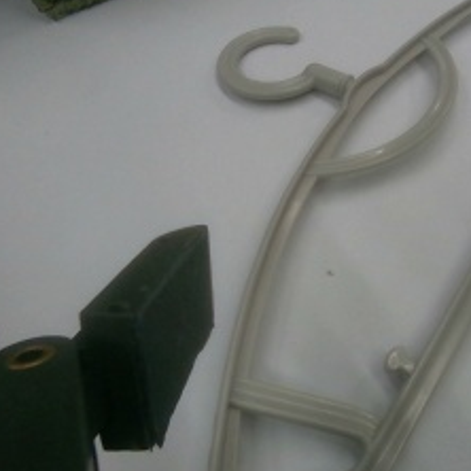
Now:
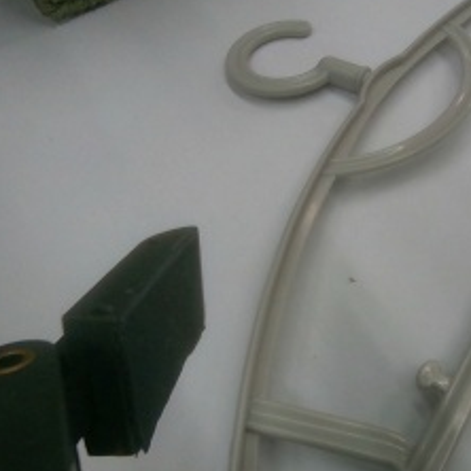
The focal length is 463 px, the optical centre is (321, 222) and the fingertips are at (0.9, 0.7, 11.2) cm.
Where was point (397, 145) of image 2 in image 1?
[377, 149]
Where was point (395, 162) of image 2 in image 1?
[374, 165]
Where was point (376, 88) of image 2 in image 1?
[358, 95]
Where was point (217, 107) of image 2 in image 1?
[208, 108]
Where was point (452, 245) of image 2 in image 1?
[423, 242]
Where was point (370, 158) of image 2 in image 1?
[351, 160]
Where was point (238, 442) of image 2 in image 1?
[222, 417]
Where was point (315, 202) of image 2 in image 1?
[297, 200]
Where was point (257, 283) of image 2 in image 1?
[242, 274]
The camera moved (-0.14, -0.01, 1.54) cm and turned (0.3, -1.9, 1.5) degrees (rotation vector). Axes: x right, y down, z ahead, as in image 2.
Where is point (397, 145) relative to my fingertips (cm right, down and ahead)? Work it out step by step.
Match in image 1: (377, 149)
Lens distortion: small
Corrected for the turn = (377, 149) rotated by (-0.3, 1.9, -1.5) degrees = (391, 150)
Disparity in x = 391 - 397 = -6 px, too small to triangulate
Estimated depth ≈ 20.5 cm
Right of the camera = (x - centre x) · depth / focal length = (397 - 321) · 20.5 / 463 = 3.4 cm
Down from the camera = (y - centre y) · depth / focal length = (145 - 222) · 20.5 / 463 = -3.4 cm
From the fingertips = (right, down, depth) - fingertips = (3.4, -3.4, 20.5) - (0.9, 0.7, 11.2) = (2.5, -4.1, 9.3) cm
Between the fingers? no
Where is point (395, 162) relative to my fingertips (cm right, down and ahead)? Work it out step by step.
Match in image 1: (374, 165)
Lens distortion: small
Corrected for the turn = (374, 165) rotated by (-0.3, 1.9, -1.5) degrees = (388, 166)
Disparity in x = 388 - 395 = -7 px, too small to triangulate
Estimated depth ≈ 20.1 cm
Right of the camera = (x - centre x) · depth / focal length = (395 - 321) · 20.1 / 463 = 3.2 cm
Down from the camera = (y - centre y) · depth / focal length = (162 - 222) · 20.1 / 463 = -2.6 cm
From the fingertips = (right, down, depth) - fingertips = (3.2, -2.6, 20.1) - (0.9, 0.7, 11.2) = (2.3, -3.3, 8.9) cm
Between the fingers? no
